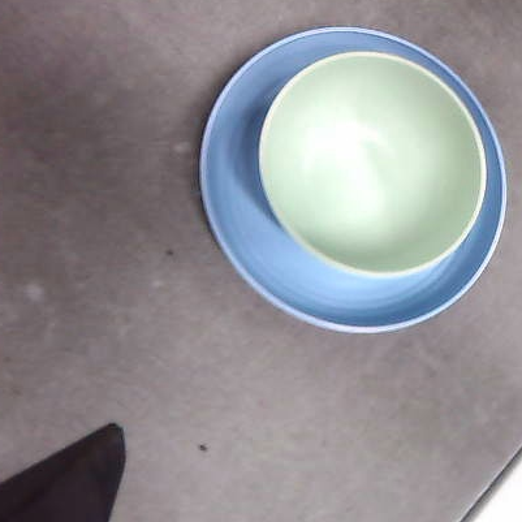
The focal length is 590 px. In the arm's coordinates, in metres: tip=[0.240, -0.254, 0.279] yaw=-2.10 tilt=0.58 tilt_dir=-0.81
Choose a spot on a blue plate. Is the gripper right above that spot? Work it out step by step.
Blue plate: at (323, 294)
Going straight down, the gripper lands at: (275, 419)
Offset right in the image ≈ 0.029 m
Offset up in the image ≈ 0.079 m
Image right, in the arm's axes = (cos(yaw), sin(yaw)) = (cos(-2.10), sin(-2.10)) = (-0.505, -0.863)
Image up, in the arm's axes = (-sin(yaw), cos(yaw)) = (0.863, -0.505)
Move = offset right × image right + offset up × image up = 0.029 × (-0.505, -0.863) + 0.079 × (0.863, -0.505) = (0.054, -0.065) m
New position = tip + move = (0.240, -0.254) + (0.054, -0.065) = (0.294, -0.319) m
Distance to move = √(0.054² + (-0.065)²) = 0.085 m
Lined up (within 0.02 m)? 0.085 ≥ 0.02, so no
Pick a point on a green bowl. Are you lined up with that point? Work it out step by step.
Green bowl: at (375, 163)
Going straight down, the gripper lands at: (275, 419)
Offset right in the image ≈ 0.064 m
Offset up in the image ≈ 0.170 m
Image right, in the arm's axes = (cos(yaw), sin(yaw)) = (cos(-2.10), sin(-2.10)) = (-0.505, -0.863)
Image up, in the arm's axes = (-sin(yaw), cos(yaw)) = (0.863, -0.505)
Move = offset right × image right + offset up × image up = 0.064 × (-0.505, -0.863) + 0.170 × (0.863, -0.505) = (0.114, -0.141) m
New position = tip + move = (0.240, -0.254) + (0.114, -0.141) = (0.354, -0.395) m
Distance to move = √(0.114² + (-0.141)²) = 0.181 m
Lined up (within 0.02 m)? 0.181 ≥ 0.02, so no
